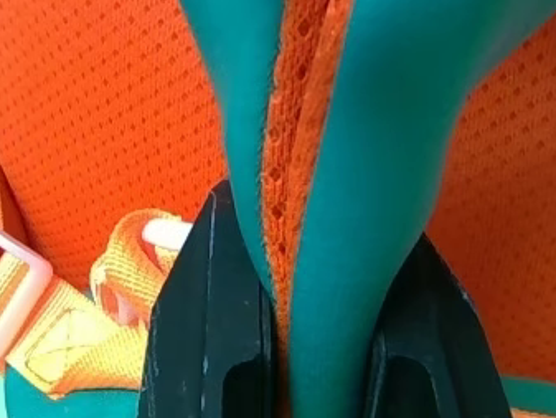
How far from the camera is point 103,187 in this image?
6.00 inches

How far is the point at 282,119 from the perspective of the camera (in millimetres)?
73

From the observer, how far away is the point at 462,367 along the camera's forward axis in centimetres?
7.8

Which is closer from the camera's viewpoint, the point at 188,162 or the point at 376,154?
the point at 376,154

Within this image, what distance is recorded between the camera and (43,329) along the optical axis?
161 mm

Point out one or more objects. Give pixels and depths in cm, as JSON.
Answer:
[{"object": "teal-edged strap", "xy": [386, 7], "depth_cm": 6.0}]

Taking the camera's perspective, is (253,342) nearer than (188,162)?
Yes

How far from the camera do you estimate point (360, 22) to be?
61 millimetres

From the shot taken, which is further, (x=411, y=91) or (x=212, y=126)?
(x=212, y=126)

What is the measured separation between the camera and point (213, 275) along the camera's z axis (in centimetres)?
8.9

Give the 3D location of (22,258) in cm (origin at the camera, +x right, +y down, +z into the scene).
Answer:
(-6.3, 1.2, 15.9)

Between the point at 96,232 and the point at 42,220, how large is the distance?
1.8 centimetres

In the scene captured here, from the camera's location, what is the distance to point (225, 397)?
0.244 ft

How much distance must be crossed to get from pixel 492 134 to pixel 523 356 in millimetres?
53

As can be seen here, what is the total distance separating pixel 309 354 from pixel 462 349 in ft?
0.061

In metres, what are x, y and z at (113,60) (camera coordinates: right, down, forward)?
(-0.035, -0.032, 0.135)

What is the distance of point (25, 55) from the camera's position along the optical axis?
5.58 inches
